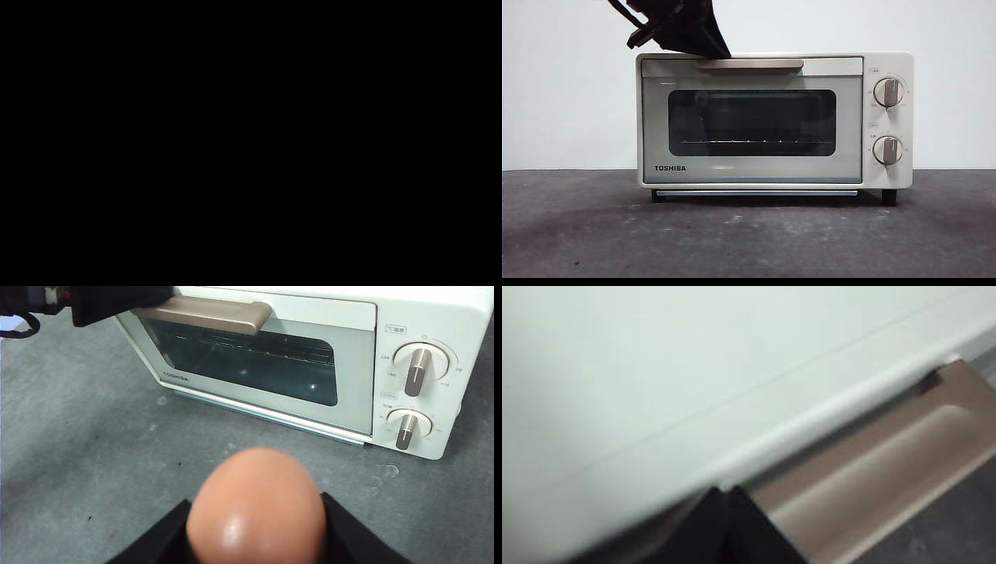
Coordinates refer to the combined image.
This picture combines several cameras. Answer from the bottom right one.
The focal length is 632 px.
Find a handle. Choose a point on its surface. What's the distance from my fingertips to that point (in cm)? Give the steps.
Where the fingertips would meet: pixel (732, 505), depth ~ 12.3 cm
Handle: pixel (899, 464), depth ~ 14.8 cm
Forward = object depth - fingertip depth = 14.8 - 12.3 = 2.5 cm
Right of the fingertips ~ 3.9 cm
Down from the fingertips ~ -0.4 cm
Total distance = sqrt(forward**2 + right**2 + down**2) = sqrt(2.5**2 + 3.9**2 + (-0.4)**2) = 4.6 cm
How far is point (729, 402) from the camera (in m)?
0.131
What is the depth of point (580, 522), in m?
0.109
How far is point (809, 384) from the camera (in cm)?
13.9
